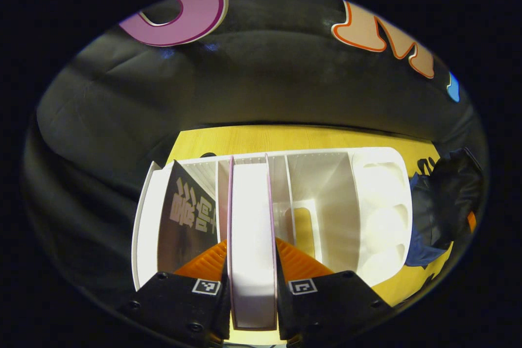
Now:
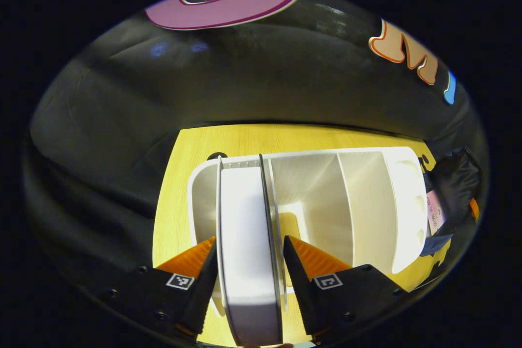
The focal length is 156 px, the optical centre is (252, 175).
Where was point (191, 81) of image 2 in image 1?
[181, 89]
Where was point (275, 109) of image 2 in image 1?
[262, 111]
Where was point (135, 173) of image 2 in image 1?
[142, 169]
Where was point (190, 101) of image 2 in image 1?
[184, 106]
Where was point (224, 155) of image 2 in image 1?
[213, 155]
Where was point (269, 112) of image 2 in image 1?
[257, 114]
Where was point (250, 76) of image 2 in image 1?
[230, 81]
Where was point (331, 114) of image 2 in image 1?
[322, 114]
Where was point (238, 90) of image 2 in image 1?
[223, 94]
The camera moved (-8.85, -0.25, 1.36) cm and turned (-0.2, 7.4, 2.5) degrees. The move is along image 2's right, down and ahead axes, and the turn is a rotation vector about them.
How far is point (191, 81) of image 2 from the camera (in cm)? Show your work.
Same point in image 1: (181, 89)
Lens distortion: too large to triangulate
Estimated depth ≈ 25.6 cm
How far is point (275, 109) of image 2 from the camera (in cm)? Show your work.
Same point in image 1: (262, 111)
Lens distortion: too large to triangulate
Estimated depth ≈ 35.8 cm
